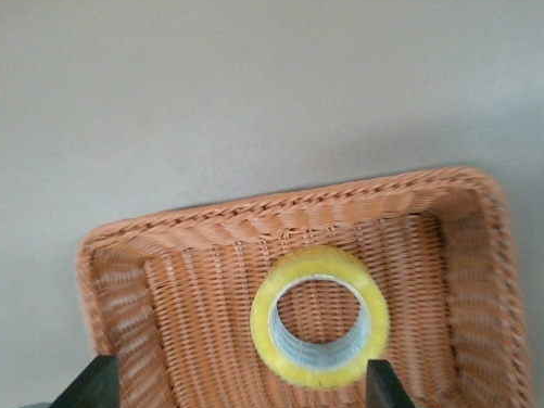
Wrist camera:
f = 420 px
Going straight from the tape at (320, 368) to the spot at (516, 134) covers 255 millimeters.
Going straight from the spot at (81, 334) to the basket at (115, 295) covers 76 millimeters.
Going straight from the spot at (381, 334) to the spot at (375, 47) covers 239 millimeters.
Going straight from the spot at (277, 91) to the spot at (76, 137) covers 189 millimeters.
